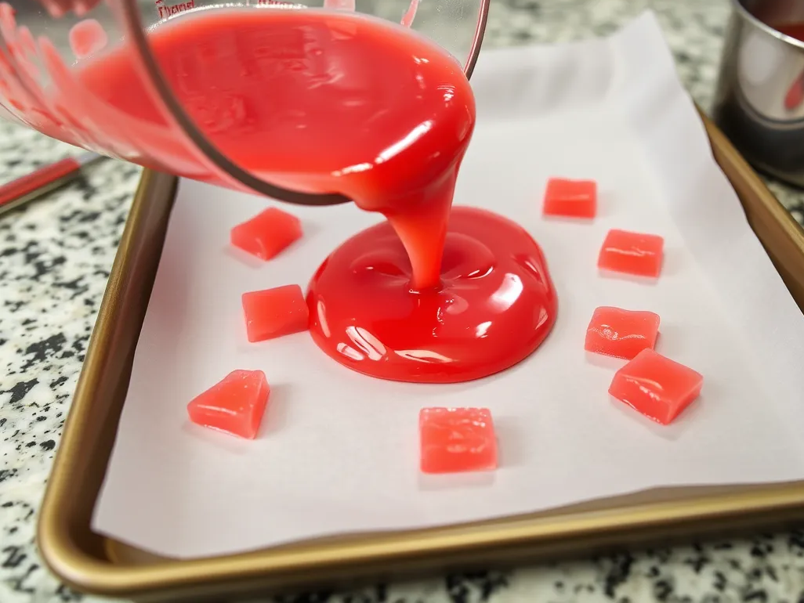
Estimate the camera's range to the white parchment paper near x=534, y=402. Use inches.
15.5 in

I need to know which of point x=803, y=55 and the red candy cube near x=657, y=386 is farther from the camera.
Point x=803, y=55

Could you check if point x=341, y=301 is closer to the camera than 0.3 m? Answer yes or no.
No

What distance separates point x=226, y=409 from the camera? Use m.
0.378 m

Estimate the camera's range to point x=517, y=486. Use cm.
36.3 cm

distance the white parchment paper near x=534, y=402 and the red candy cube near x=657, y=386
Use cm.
4.1 cm

